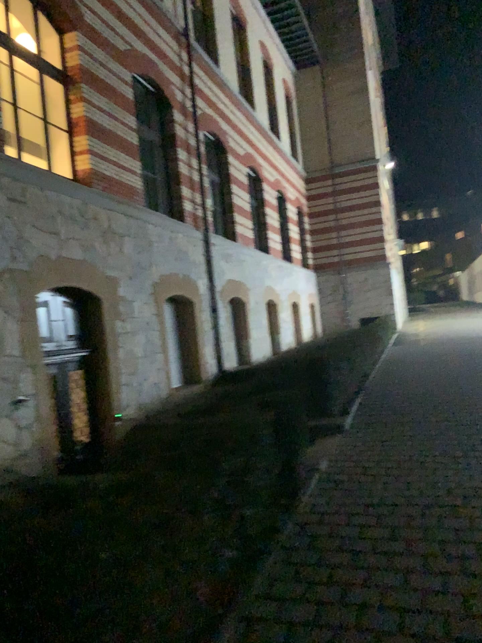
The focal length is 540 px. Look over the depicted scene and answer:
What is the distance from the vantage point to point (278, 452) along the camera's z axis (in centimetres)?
459

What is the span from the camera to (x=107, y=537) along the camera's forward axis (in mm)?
2107

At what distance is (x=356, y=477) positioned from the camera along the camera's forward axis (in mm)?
4656

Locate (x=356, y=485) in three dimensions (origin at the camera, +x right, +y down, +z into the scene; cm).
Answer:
(97, 142, 446)

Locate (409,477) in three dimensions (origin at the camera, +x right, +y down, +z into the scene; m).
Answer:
(1.42, 1.37, 4.49)

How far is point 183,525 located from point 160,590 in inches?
13.3

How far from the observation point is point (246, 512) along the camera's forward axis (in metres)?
3.17

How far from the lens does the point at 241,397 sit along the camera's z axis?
4633mm

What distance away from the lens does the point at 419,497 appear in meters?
4.02

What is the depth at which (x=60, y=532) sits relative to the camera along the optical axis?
1932 mm

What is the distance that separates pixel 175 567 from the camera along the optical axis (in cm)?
253

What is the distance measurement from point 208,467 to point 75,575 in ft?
3.94

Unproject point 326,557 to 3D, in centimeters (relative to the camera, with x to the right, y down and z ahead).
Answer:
(52, 145, 319)

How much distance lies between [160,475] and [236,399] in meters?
1.91

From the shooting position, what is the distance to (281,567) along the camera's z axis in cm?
311
